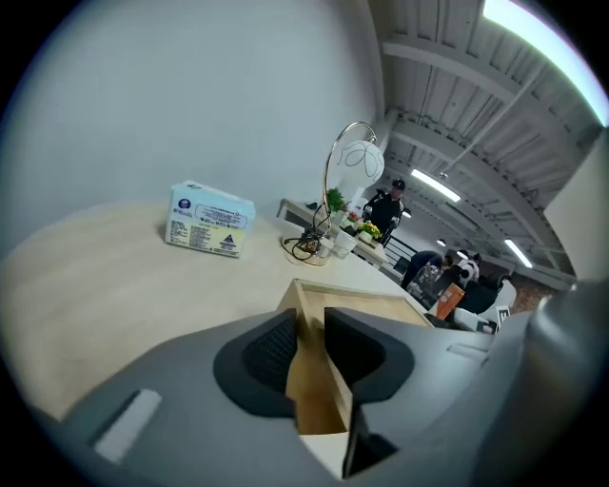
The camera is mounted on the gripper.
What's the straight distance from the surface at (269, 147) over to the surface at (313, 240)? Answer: ~809 millimeters
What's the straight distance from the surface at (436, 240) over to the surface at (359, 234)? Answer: ~4426 millimeters
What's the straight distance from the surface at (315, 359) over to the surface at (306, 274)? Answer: ~223 millimeters
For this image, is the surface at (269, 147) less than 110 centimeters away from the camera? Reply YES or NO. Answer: YES
